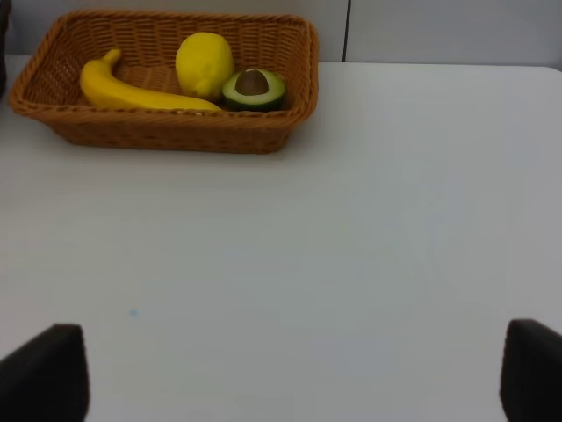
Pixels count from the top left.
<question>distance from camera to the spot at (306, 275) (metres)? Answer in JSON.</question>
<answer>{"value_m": 0.444}</answer>
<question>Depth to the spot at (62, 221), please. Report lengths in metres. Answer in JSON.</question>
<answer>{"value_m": 0.486}</answer>
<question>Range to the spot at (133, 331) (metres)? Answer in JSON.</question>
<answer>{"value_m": 0.408}</answer>
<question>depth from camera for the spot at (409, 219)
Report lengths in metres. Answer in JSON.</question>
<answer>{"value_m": 0.488}</answer>
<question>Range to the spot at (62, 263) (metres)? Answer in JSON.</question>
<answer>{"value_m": 0.454}</answer>
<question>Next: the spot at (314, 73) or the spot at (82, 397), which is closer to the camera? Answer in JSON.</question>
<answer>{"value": "spot at (82, 397)"}</answer>
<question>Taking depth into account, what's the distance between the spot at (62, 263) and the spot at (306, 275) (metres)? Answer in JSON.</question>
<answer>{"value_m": 0.208}</answer>
